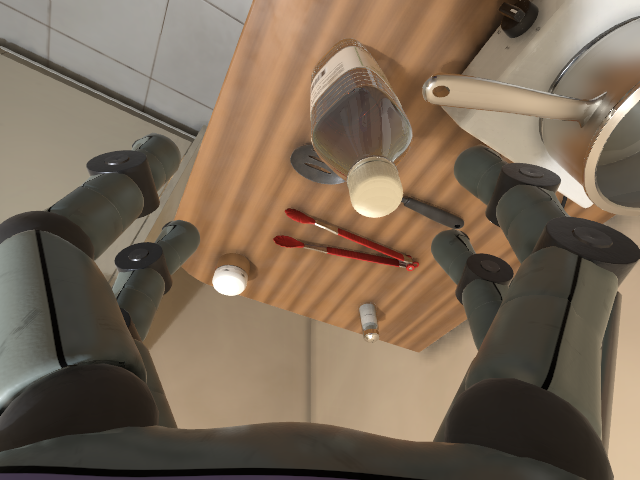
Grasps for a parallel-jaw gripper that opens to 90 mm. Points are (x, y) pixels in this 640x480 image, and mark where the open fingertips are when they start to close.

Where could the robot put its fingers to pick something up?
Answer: [[341, 257], [359, 226]]

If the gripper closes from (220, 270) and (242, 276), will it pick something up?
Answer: No

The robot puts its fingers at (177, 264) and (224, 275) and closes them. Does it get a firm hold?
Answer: No

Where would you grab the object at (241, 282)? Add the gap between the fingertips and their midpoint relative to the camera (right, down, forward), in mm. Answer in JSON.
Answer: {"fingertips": [[209, 269], [253, 278]], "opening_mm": 83, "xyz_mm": [-166, 63, 632]}

